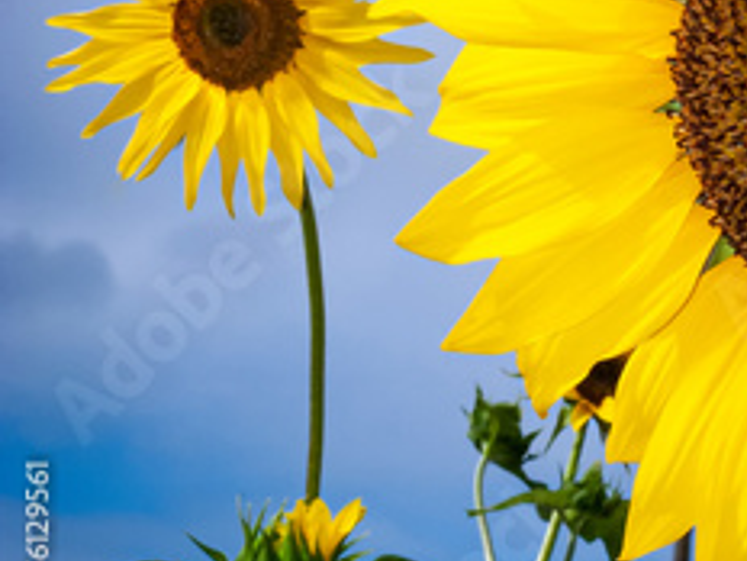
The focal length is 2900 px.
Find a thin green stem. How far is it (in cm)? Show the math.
Position in the image: (313, 349)
Edges: (307, 178), (317, 494)
Size in the image = √((317 − 307)² + (494 − 178)²) = 316 px
Actual size ≈ 12.7 cm
Distance = focal length × actual size / size in the image = 2900 × 12.7 / 316 = 116.6 cm
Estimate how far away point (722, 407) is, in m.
0.78
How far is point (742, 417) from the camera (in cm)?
77.9
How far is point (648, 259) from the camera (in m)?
0.78
